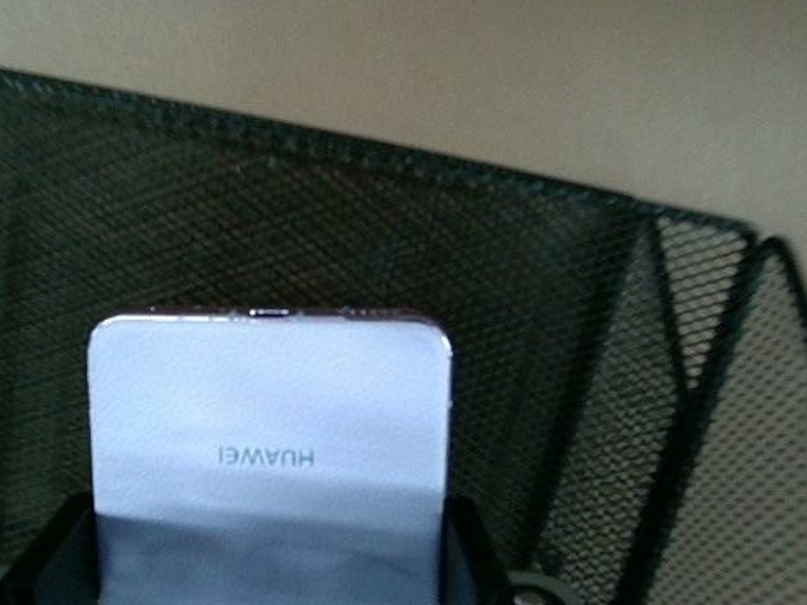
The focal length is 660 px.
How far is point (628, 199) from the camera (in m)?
0.216
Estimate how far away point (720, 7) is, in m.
0.208
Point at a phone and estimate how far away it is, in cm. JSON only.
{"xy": [269, 441], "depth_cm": 14.3}
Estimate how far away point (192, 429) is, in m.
0.143
